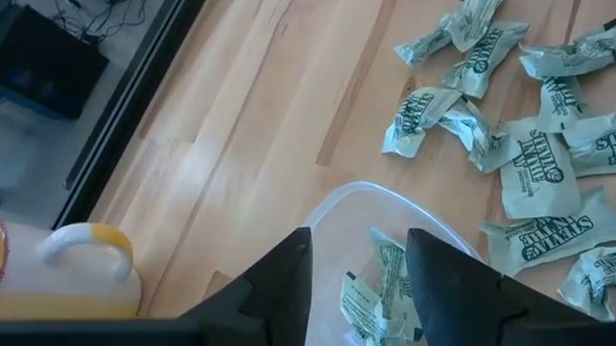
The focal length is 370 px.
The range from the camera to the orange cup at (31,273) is 21.6 centimeters.
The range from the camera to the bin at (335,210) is 23.7 centimeters.
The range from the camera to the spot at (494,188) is 19.2 centimeters.
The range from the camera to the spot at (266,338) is 5.7 centimeters.
